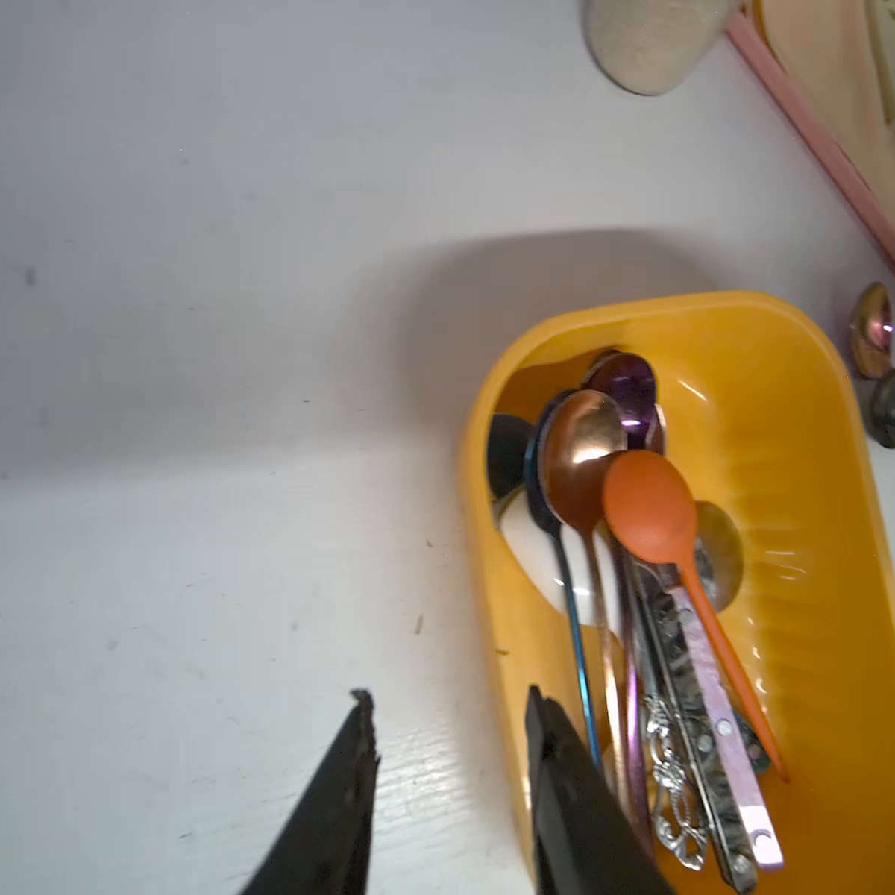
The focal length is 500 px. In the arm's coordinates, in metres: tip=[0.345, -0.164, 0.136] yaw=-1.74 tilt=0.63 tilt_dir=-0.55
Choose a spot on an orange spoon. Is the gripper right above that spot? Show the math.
Orange spoon: at (649, 506)
Where the gripper would land: (375, 599)
Gap right in the picture: about 0.105 m
Gap up in the picture: about 0.036 m
Picture right, in the arm's axes = (cos(yaw), sin(yaw)) = (cos(-1.74), sin(-1.74)) = (-0.168, -0.986)
Picture up, in the arm's axes = (-sin(yaw), cos(yaw)) = (0.986, -0.168)
Move = gap right * picture right + gap up * picture up = 0.105 * (-0.168, -0.986) + 0.036 * (0.986, -0.168) = (0.018, -0.110) m
New position = tip + move = (0.345, -0.164) + (0.018, -0.110) = (0.363, -0.274) m
Length of the move = sqrt(0.018^2 + (-0.110)^2) = 0.111 m
Lined up (within 0.02 m)? 0.111 >= 0.02, so no
